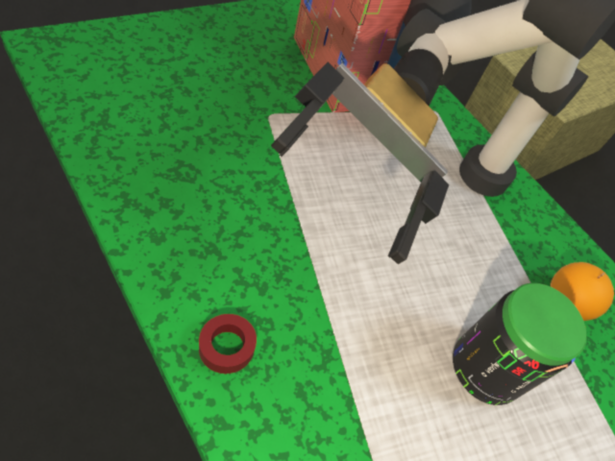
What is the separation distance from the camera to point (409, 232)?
365mm

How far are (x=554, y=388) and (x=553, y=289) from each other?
15.0cm

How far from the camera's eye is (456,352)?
53.7 centimetres

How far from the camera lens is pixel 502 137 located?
64.7 cm

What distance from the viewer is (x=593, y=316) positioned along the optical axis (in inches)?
22.72

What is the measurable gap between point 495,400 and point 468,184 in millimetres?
309

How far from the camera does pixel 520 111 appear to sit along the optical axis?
610 millimetres

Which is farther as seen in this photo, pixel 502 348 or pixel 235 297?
pixel 235 297

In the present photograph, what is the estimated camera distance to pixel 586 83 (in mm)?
1598

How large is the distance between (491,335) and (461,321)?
0.11m

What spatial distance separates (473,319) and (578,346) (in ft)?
0.50

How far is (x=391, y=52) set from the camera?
687 millimetres

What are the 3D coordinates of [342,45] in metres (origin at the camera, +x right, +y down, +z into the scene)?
(0.047, -0.247, 0.681)

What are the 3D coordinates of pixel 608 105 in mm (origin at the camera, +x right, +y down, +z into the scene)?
(953, -397, 1555)

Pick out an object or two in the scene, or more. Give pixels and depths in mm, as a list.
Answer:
- jar [519, 344]: 440 mm

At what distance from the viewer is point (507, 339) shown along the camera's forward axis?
0.45 meters

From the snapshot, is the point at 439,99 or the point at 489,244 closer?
the point at 489,244

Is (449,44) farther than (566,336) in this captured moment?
Yes
